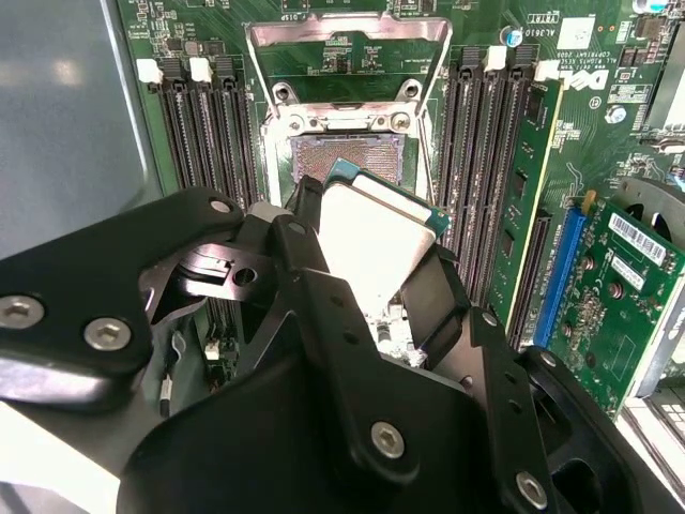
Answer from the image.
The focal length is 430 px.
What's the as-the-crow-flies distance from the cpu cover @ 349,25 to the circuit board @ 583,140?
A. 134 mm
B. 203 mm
A.
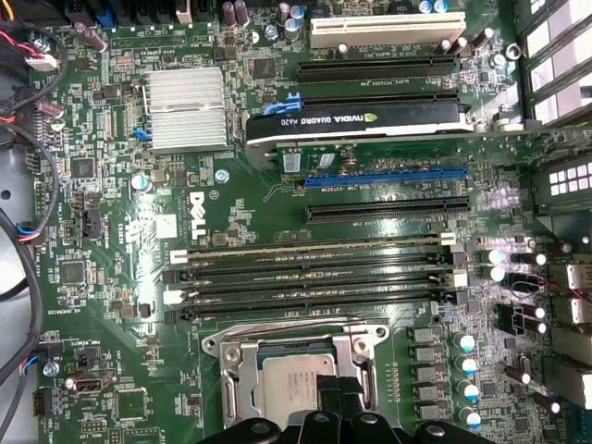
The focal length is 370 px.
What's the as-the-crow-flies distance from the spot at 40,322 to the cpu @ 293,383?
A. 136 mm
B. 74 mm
A.
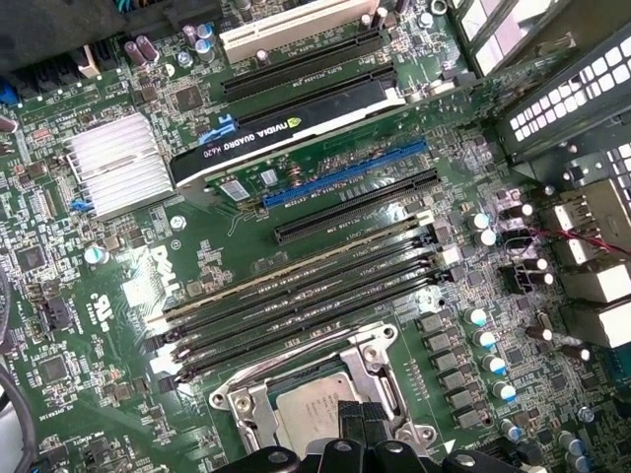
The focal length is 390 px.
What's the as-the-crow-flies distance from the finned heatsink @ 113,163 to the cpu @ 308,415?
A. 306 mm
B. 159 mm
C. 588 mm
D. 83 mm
B.
